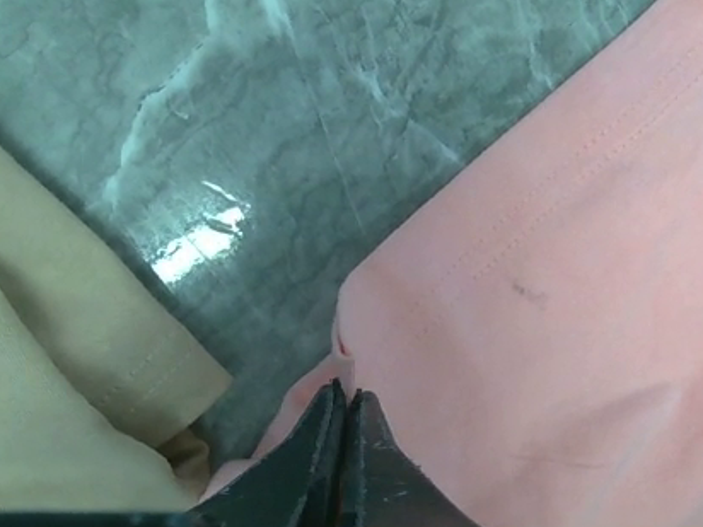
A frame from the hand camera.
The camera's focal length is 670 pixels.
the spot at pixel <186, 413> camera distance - 17.2 cm
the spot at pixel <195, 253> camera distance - 18.5 cm
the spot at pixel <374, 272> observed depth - 18.0 cm
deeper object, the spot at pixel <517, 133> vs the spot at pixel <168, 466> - the spot at pixel <517, 133>
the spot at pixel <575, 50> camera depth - 19.0 cm
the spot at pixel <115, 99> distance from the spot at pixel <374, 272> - 8.1 cm
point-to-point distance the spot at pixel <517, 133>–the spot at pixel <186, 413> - 11.7 cm
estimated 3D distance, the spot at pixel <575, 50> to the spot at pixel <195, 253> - 12.0 cm
